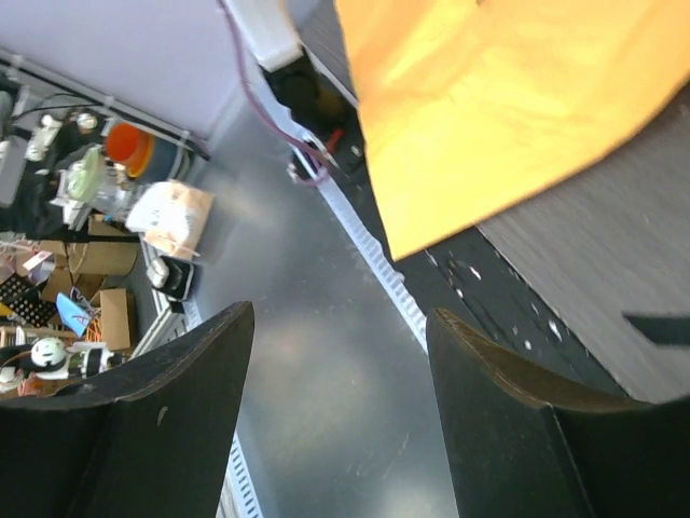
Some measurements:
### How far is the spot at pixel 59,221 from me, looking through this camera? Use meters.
1.387 m

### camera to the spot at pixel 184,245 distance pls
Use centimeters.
77.7 cm

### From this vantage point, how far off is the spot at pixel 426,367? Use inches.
18.0 in

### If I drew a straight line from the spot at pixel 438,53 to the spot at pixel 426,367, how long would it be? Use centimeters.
38.3 cm

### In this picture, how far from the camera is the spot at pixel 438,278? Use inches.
18.4 in

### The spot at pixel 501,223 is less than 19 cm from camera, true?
no

